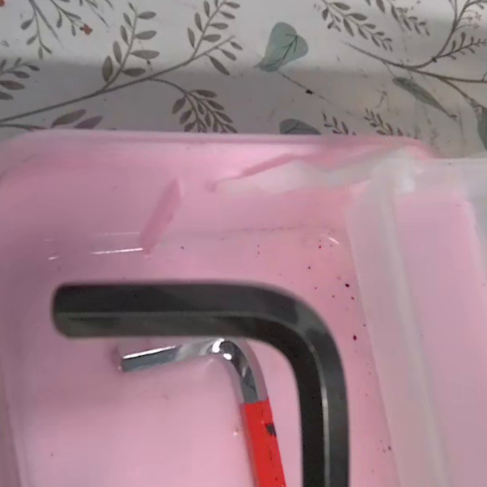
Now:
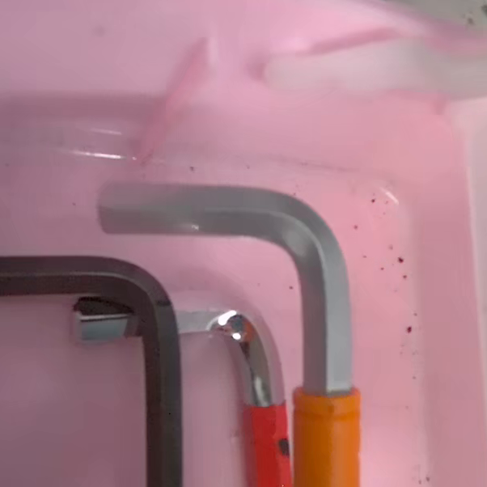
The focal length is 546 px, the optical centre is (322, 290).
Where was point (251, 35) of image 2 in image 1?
[202, 173]
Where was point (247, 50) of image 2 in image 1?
[202, 181]
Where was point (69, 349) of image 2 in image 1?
[113, 385]
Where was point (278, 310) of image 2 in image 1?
hidden
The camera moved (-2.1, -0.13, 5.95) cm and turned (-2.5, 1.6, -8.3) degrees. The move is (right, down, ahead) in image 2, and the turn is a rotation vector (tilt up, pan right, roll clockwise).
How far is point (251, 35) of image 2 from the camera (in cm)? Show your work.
Match in image 1: (202, 173)
Lens distortion: small, but non-square pixels can throw off triangulation
Depth by eye ≈ 9.6 cm
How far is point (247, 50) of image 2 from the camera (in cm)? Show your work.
Match in image 1: (202, 181)
Lens distortion: small, but non-square pixels can throw off triangulation
Depth by eye ≈ 10.0 cm
